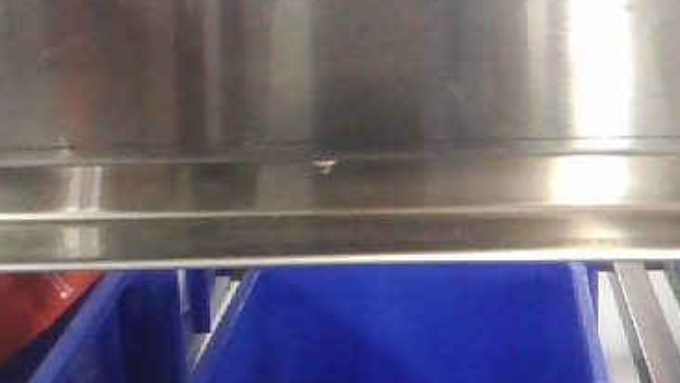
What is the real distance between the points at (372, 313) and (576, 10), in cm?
71.8
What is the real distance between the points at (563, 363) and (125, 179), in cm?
69.3
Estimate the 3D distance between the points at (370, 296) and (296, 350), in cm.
9.8
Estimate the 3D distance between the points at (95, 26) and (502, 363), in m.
0.74
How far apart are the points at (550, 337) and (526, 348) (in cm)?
2.7
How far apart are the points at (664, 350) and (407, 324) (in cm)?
28.2
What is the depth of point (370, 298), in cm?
90.1
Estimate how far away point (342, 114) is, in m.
0.25
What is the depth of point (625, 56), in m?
0.24
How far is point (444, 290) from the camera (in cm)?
89.7
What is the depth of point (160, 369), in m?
0.94
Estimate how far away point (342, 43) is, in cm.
24.4
